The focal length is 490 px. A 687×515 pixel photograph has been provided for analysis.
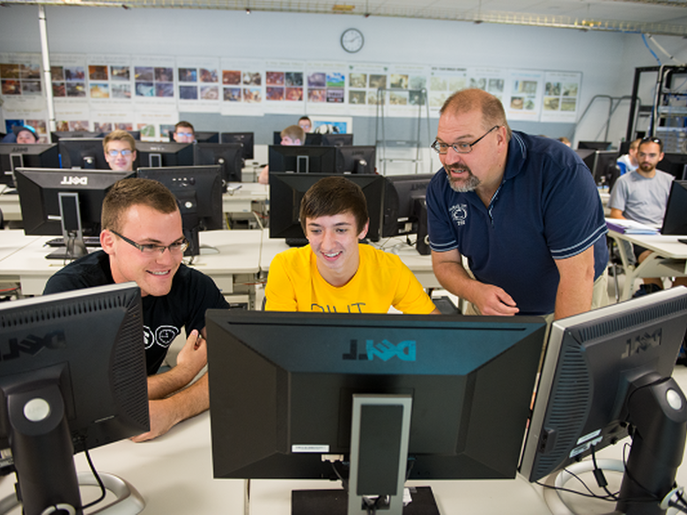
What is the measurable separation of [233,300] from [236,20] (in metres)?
5.67

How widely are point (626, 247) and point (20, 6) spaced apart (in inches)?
311

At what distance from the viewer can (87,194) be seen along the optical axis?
247 cm

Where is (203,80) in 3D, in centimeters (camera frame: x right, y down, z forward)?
(-204, -259, 712)

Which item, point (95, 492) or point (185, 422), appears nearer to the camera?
point (95, 492)

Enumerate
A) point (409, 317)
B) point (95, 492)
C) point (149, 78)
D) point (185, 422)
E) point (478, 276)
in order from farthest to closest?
point (149, 78), point (478, 276), point (185, 422), point (95, 492), point (409, 317)

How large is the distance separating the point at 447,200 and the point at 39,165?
3813mm

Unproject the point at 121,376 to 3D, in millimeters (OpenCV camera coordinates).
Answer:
(-416, 222, 909)

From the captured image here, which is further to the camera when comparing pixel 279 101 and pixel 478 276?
pixel 279 101

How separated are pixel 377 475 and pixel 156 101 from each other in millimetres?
7405

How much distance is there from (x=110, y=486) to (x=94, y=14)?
7503 mm

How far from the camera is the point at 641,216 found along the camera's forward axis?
13.3ft

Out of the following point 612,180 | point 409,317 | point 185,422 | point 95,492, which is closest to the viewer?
point 409,317

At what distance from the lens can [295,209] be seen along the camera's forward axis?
107 inches

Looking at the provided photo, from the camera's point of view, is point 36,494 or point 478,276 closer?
point 36,494

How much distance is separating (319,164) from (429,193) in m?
2.15

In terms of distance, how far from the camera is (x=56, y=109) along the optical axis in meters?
6.99

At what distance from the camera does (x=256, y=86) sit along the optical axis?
7234 mm

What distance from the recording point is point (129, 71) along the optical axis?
699cm

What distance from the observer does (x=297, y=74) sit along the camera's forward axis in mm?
7270

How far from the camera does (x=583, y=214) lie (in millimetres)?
1467

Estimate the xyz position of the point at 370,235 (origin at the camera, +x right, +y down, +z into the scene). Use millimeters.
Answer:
(155, -127, 2801)

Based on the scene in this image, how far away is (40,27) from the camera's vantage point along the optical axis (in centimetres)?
633
